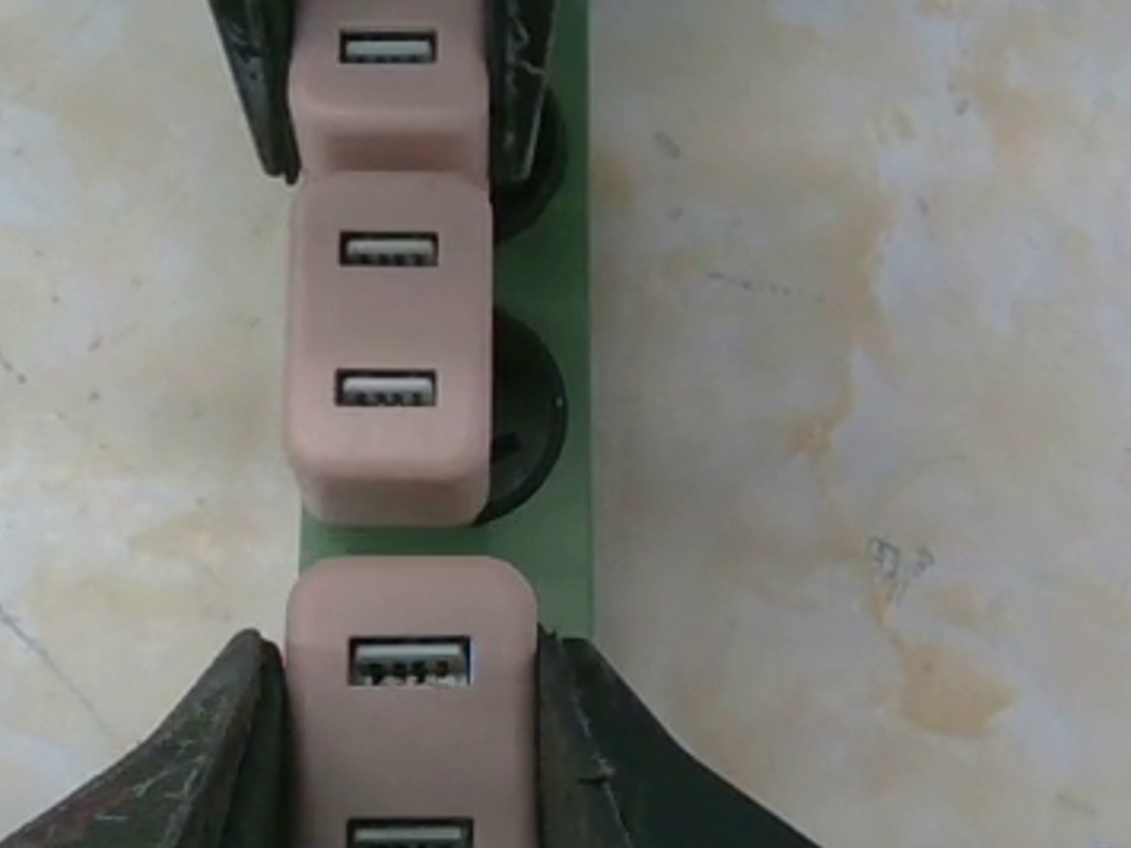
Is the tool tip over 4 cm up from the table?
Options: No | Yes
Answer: Yes
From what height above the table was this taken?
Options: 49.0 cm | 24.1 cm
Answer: 24.1 cm
